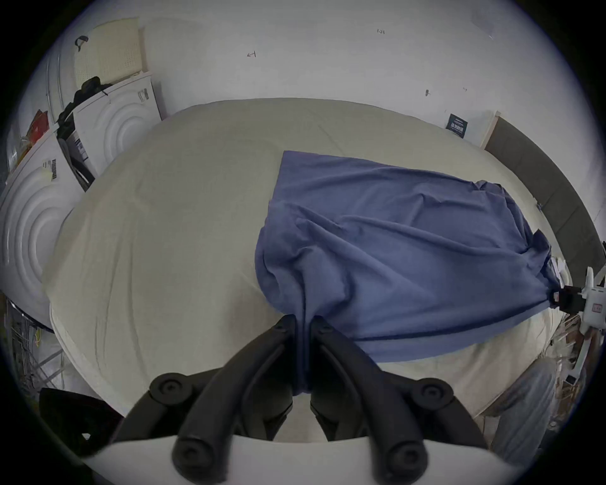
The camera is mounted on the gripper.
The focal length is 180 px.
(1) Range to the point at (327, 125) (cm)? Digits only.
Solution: 41.7
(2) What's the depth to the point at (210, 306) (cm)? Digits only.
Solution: 15.6
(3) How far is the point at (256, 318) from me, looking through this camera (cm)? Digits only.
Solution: 15.3
